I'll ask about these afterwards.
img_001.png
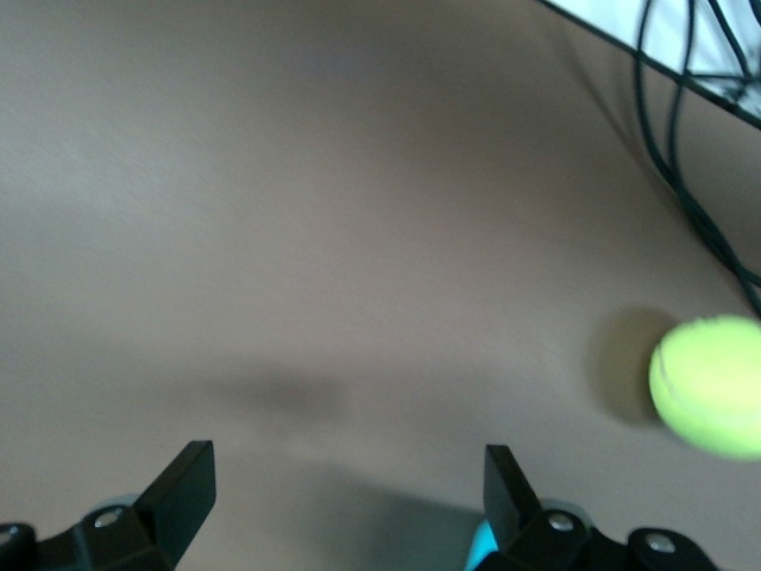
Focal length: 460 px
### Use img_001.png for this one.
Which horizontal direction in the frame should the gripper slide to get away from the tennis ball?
left

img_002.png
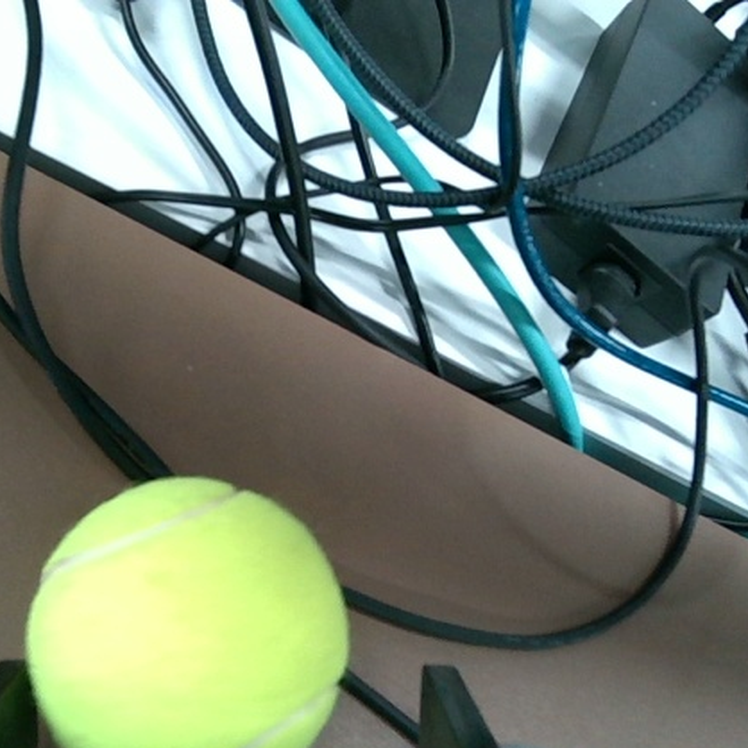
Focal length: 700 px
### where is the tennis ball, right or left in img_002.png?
left

